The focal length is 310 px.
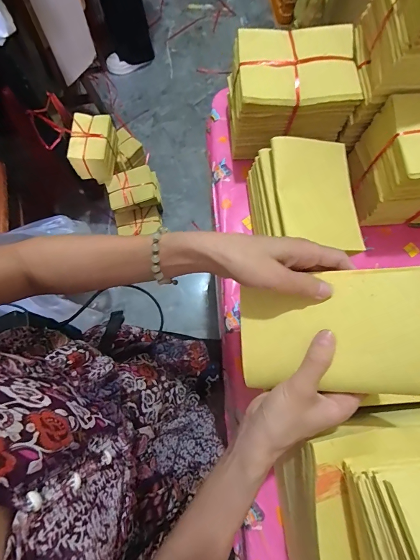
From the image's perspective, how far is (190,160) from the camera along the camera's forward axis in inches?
55.55

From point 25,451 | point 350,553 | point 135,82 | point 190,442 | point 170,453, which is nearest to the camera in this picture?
point 25,451

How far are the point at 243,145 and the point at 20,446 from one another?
1.543 feet

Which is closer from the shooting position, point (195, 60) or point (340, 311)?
point (340, 311)

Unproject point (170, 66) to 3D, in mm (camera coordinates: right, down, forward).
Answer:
(-188, -1006, 1478)

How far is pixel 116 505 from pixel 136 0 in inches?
68.56

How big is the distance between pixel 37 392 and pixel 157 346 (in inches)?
12.53

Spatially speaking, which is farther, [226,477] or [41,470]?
[226,477]

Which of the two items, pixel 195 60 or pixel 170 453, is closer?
pixel 170 453

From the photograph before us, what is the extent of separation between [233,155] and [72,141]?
2.264ft

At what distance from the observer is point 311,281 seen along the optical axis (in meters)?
0.27

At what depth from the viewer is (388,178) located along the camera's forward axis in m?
0.41

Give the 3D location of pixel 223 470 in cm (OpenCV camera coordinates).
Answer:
(1.3, 17.7, 29.2)

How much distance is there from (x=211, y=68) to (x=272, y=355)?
155.7cm

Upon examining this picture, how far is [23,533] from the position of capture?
0.20 metres

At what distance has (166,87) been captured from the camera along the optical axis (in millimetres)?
1459

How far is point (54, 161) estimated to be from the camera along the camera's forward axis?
1180 mm

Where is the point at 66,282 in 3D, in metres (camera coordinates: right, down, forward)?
(-0.152, 0.003, 0.332)

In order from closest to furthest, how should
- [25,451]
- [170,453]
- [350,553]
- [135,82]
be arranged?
[25,451] < [350,553] < [170,453] < [135,82]

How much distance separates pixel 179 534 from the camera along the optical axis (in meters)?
0.30

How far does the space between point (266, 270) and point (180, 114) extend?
54.68 inches

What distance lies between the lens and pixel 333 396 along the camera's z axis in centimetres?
28.6

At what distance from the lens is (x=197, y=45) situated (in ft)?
4.90
